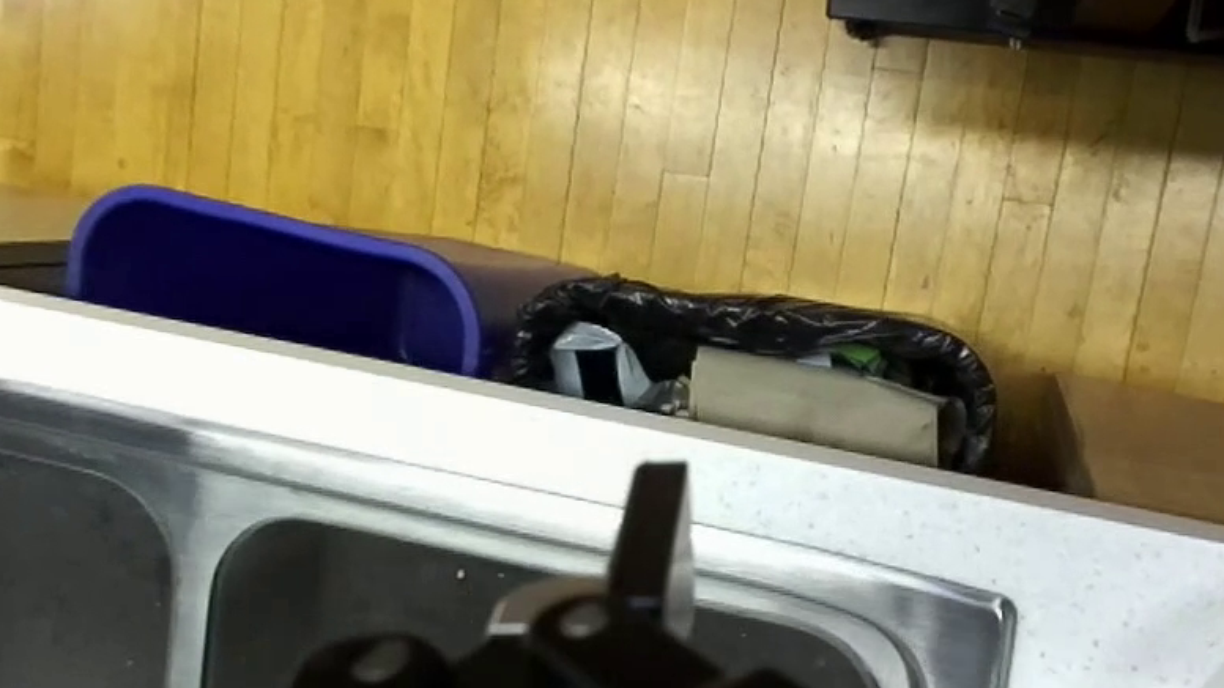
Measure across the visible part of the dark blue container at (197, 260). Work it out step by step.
True span ≈ 37.6 cm
Edges: (72, 235), (514, 318)
Span in the image = √((514 − 72)² + (318 − 235)²) = 450 px
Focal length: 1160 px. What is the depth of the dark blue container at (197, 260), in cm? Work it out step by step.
Distance from the camera = focal length × true span ÷ span in the image = 1160 × 37.6 ÷ 450 = 96.9 cm
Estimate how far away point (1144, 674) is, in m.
0.507
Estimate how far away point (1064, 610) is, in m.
0.511
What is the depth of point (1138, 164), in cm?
126.9
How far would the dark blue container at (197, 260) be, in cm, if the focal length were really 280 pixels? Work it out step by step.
Distance from the camera = focal length × true span ÷ span in the image = 280 × 37.6 ÷ 450 = 23.4 cm
